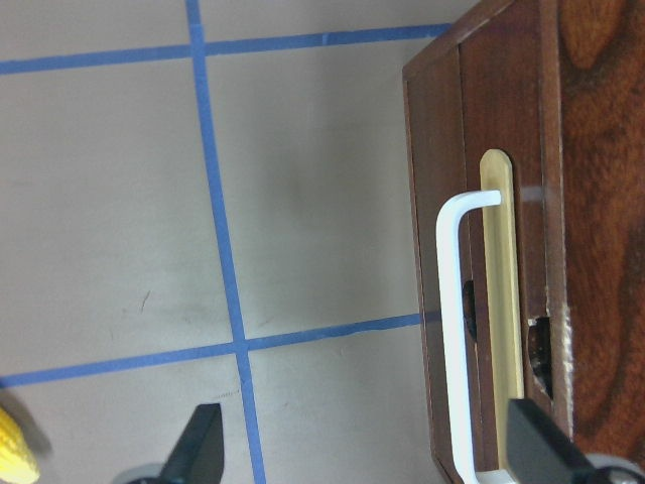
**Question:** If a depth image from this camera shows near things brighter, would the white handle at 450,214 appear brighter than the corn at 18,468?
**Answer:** Yes

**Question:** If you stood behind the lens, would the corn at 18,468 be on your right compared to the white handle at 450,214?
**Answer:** No

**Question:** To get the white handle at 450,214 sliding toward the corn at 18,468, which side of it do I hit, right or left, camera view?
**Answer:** Right

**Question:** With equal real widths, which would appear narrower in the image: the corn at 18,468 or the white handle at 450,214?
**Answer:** The corn

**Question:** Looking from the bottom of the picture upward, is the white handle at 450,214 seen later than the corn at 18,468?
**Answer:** Yes

